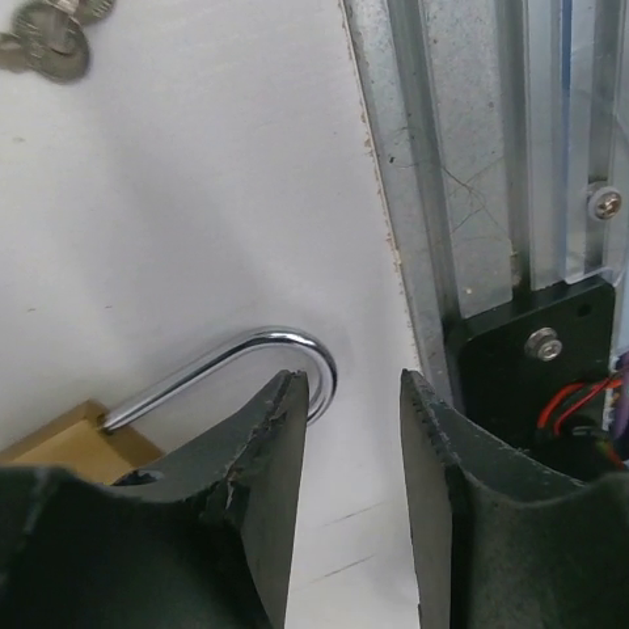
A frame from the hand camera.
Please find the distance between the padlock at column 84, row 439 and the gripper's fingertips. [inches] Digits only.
3.3
